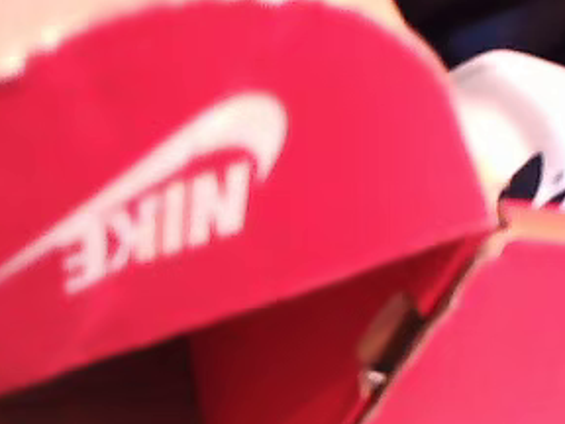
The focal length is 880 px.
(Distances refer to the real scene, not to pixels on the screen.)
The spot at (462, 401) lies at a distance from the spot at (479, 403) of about 4 mm.
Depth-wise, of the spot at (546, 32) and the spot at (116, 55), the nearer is the spot at (116, 55).
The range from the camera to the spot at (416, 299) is 121 mm.
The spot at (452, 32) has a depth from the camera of 169 mm.
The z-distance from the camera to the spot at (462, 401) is 136 mm.
